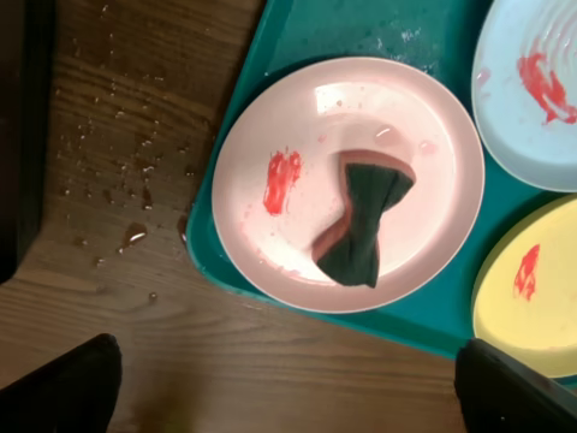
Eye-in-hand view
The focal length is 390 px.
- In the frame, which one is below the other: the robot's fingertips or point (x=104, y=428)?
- point (x=104, y=428)
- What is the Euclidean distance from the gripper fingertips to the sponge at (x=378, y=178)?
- about 0.175 m
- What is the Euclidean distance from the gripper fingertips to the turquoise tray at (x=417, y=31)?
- about 0.227 m
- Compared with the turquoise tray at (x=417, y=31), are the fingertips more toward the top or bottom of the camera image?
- bottom
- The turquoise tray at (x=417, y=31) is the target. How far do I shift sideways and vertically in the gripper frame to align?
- right by 0.080 m; up by 0.070 m
